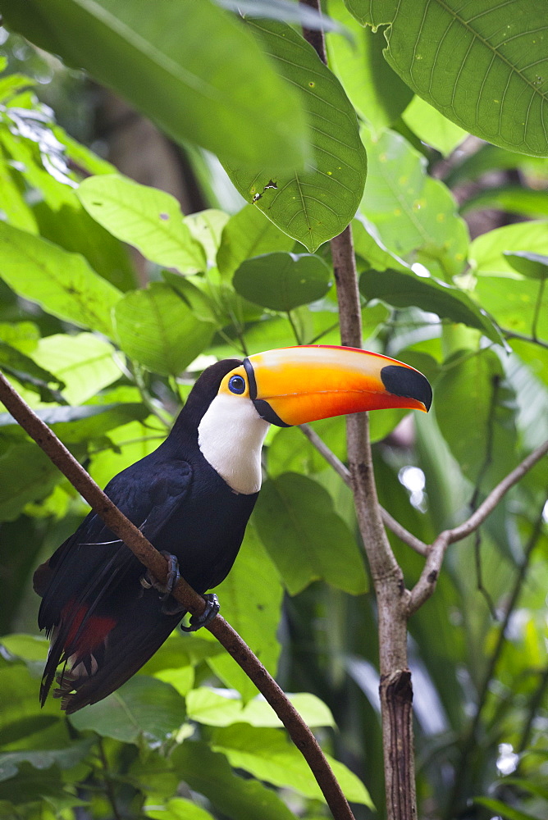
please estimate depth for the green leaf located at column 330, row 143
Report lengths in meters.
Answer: 0.907
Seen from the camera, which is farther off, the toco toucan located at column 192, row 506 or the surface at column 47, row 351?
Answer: surface at column 47, row 351
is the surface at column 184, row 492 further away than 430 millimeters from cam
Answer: yes
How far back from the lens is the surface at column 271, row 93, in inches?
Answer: 24.1
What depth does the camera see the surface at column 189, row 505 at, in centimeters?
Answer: 107.2
